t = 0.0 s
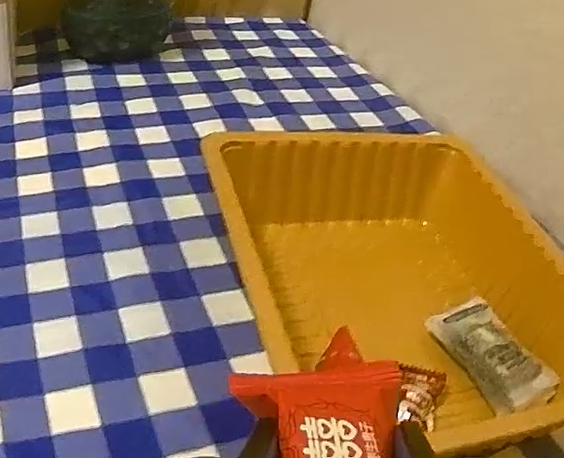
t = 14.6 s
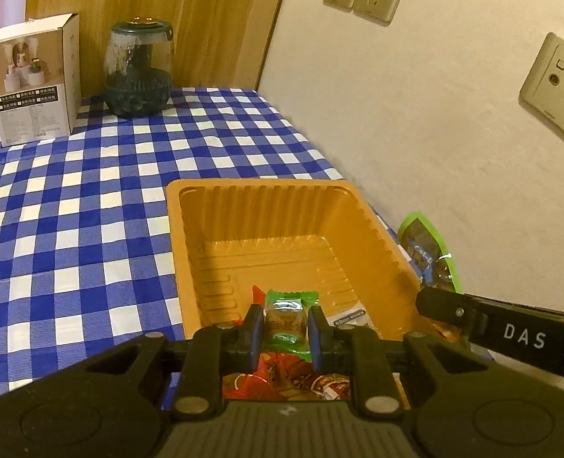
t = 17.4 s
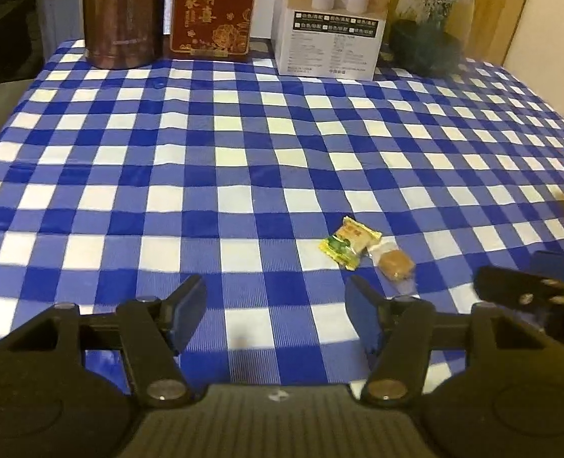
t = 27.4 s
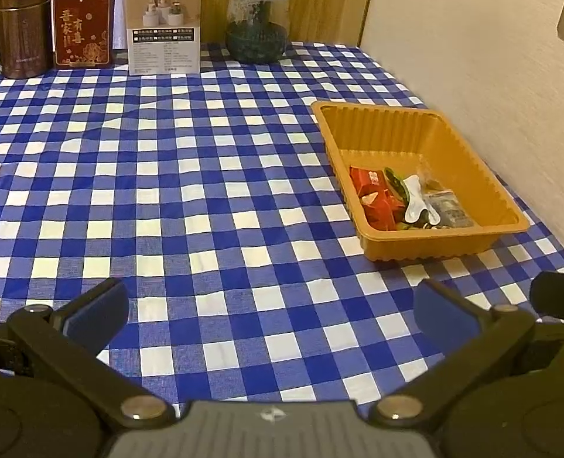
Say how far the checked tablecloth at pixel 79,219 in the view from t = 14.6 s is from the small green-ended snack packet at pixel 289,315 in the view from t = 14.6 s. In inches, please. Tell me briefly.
11.8 in
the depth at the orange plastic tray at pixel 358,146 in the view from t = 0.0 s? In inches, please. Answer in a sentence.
The depth is 18.7 in.
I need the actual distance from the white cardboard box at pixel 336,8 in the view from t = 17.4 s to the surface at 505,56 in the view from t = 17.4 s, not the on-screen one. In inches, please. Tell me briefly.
About 20.0 in, straight-line.
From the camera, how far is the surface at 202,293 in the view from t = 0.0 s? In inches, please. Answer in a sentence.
I'd estimate 16.3 in.
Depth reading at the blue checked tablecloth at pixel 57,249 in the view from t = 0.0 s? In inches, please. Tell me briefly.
Close to 16.9 in.
